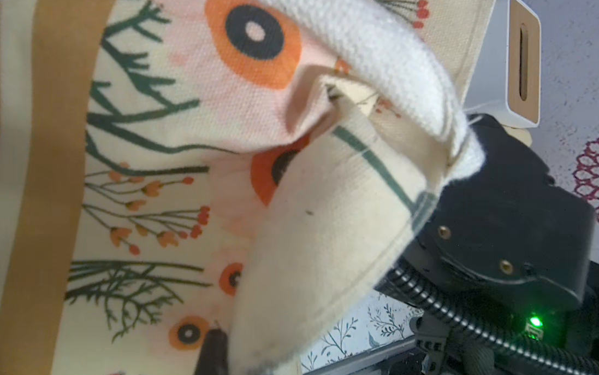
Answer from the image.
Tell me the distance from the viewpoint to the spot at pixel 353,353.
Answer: I'd say 0.459 m.
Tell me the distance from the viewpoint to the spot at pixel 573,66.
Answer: I'd say 0.711 m.
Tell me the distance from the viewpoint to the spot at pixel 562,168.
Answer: I'd say 0.732 m.
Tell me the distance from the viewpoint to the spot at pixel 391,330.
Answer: I'd say 0.506 m.
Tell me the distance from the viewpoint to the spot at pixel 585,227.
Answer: I'd say 0.147 m.
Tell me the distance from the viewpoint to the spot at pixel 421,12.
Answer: I'd say 0.200 m.
